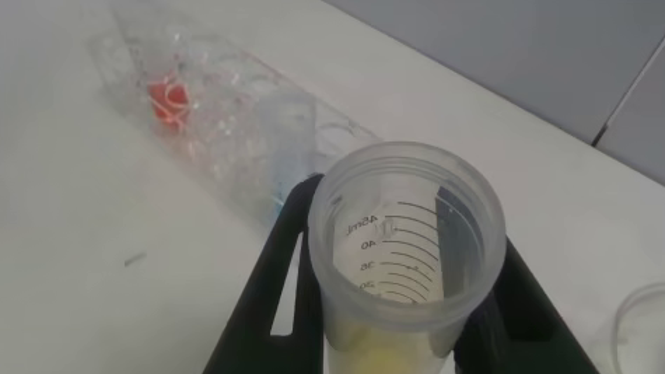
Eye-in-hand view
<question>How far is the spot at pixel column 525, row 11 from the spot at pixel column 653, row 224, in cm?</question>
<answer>19.8 cm</answer>
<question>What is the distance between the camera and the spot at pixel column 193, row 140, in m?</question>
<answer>0.386 m</answer>
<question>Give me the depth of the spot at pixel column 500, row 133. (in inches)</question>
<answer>16.0 in</answer>
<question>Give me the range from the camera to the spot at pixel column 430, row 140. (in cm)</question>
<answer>40.3 cm</answer>
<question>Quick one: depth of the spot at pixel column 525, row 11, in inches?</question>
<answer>14.7 in</answer>
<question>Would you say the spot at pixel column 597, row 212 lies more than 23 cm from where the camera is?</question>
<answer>Yes</answer>
